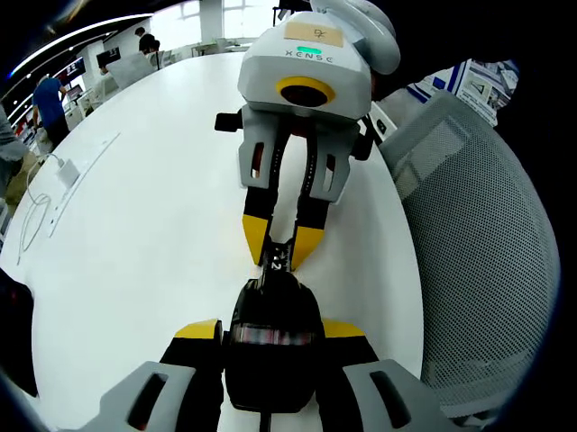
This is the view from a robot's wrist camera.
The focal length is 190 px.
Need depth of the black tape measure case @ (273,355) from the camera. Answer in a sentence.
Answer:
The estimated depth of the black tape measure case @ (273,355) from the camera is 6.8 cm.
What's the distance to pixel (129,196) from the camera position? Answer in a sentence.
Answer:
Pixel (129,196) has a depth from the camera of 21.0 cm.
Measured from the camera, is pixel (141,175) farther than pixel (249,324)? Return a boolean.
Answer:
true
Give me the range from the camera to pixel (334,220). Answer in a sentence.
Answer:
Measured from the camera, pixel (334,220) is 20.7 cm away.
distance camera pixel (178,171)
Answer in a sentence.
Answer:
Pixel (178,171) appears at a camera distance of 23.6 cm.
